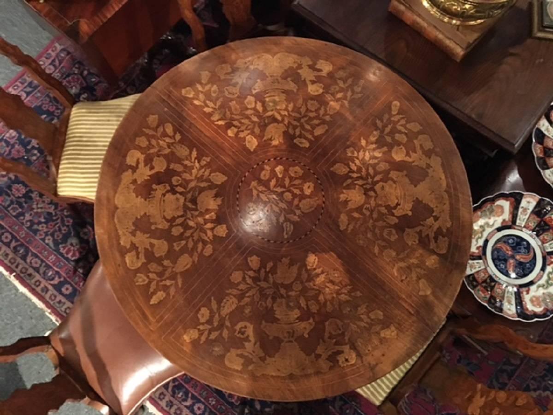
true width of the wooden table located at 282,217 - 3 feet
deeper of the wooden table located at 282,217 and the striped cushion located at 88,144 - the striped cushion
